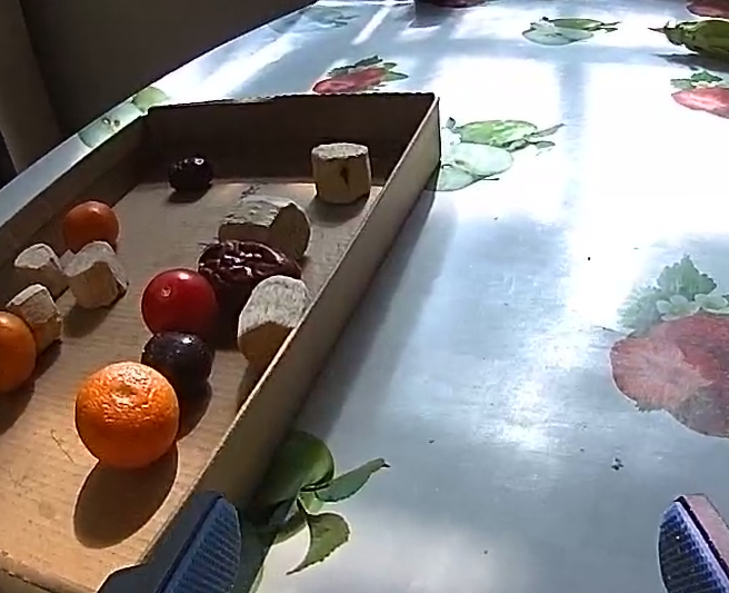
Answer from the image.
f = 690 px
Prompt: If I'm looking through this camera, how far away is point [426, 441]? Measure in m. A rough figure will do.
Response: 0.21 m

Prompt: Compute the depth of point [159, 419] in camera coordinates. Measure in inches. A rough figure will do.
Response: 8 in

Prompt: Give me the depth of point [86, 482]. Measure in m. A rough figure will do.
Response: 0.22 m

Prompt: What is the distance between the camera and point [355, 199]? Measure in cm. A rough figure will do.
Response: 34 cm

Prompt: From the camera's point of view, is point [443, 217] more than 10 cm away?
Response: yes

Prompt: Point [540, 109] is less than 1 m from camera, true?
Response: yes

